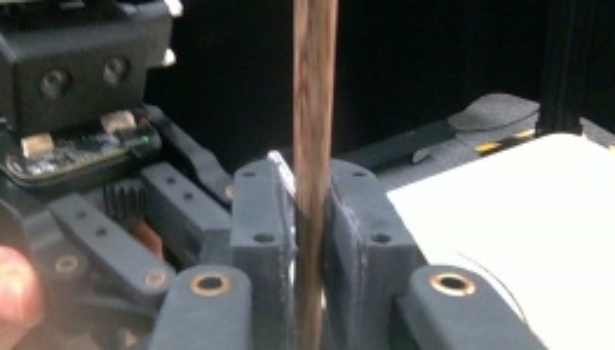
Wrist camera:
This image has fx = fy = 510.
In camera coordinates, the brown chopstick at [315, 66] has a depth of 0.08 m.
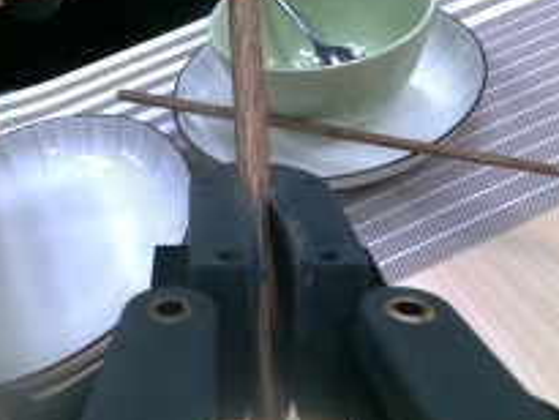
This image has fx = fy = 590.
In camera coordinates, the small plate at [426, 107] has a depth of 0.36 m.
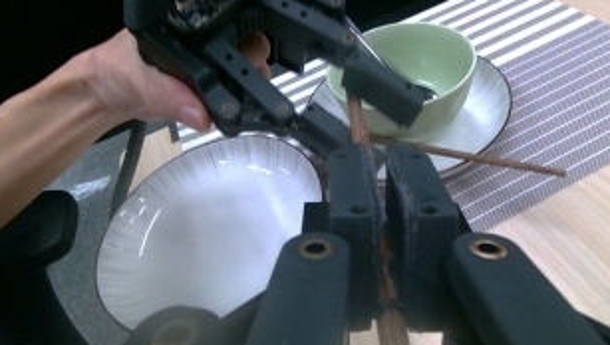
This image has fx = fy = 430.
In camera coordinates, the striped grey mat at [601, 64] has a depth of 0.38 m.
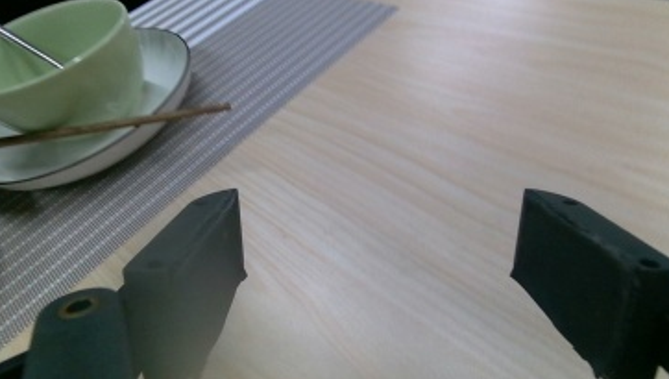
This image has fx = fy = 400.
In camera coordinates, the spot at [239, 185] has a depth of 0.26 m.
